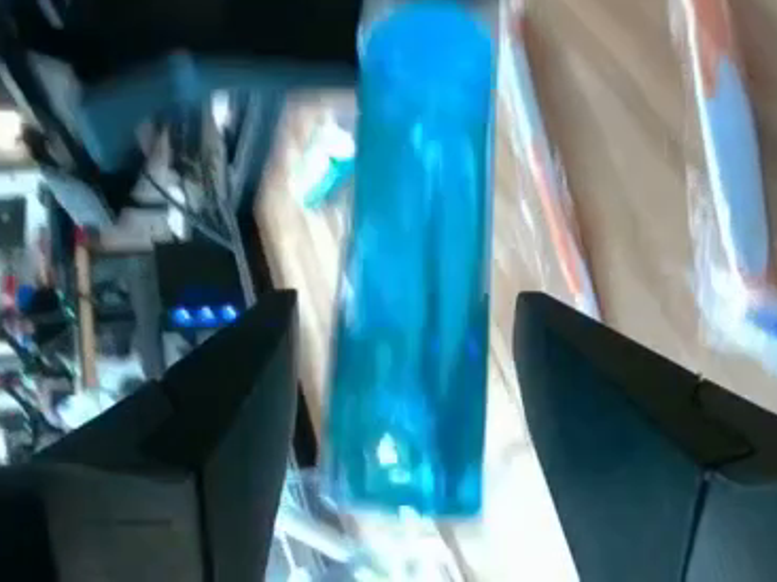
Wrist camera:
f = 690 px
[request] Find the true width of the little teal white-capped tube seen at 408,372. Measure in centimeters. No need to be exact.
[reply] About 2cm, judging by the image.
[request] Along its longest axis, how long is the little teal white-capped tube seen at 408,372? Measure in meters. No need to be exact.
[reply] It comes to about 0.07m.
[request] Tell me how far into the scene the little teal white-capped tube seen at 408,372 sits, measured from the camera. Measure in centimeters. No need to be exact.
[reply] 8cm from the camera.
